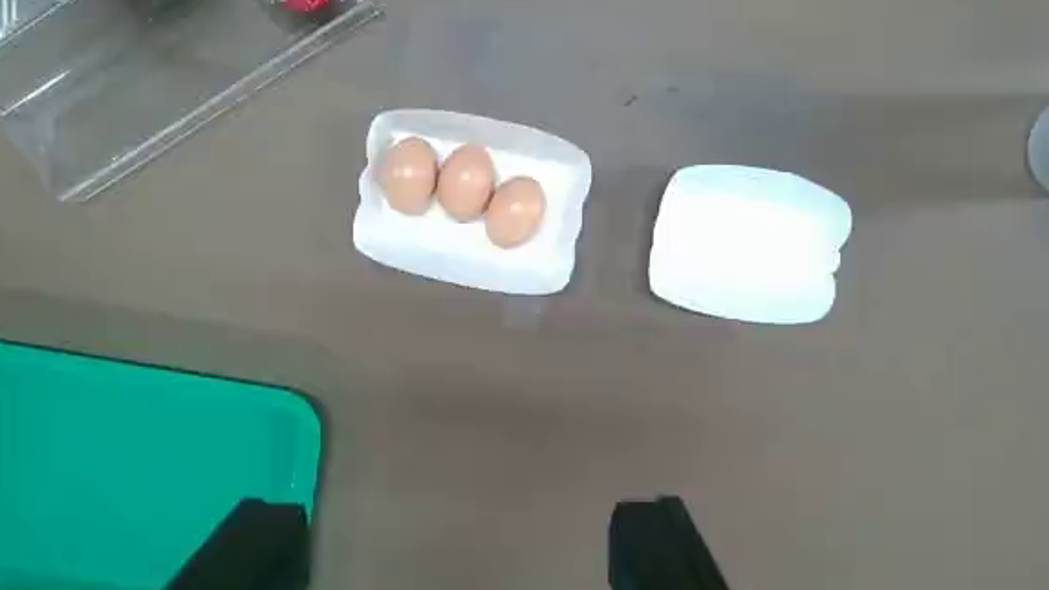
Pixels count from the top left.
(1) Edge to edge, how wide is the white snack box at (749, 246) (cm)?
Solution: Close to 14.3 centimetres.
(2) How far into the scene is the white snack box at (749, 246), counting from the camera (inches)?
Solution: The white snack box at (749, 246) sits about 21.6 inches away.
